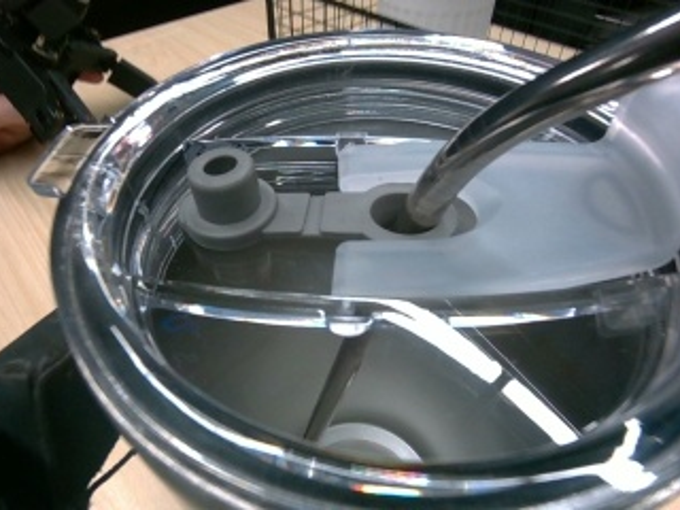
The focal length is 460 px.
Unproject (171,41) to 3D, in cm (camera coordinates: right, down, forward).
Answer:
(-19.4, -24.5, 52.4)

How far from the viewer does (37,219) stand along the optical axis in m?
0.307

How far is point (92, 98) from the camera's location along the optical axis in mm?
421

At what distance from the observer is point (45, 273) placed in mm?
274

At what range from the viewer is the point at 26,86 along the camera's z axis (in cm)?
29.3

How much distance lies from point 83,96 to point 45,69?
0.126m

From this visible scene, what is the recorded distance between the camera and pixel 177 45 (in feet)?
1.688

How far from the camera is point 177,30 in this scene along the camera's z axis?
1.796 feet

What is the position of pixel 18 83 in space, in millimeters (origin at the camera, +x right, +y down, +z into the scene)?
(-209, -111, 294)

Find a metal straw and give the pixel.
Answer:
(566, 90)

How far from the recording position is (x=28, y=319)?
0.822 feet

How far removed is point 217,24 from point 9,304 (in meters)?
0.437

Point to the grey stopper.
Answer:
[309,207]

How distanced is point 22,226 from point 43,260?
0.138 ft

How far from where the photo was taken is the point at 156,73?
466 mm
